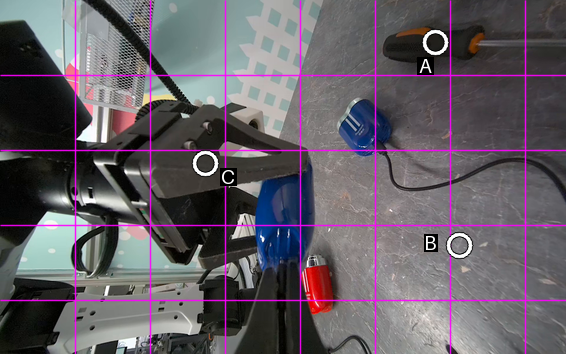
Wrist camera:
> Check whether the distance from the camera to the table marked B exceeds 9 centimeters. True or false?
true
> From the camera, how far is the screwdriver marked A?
19.4 centimeters
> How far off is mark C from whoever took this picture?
10.1 centimeters
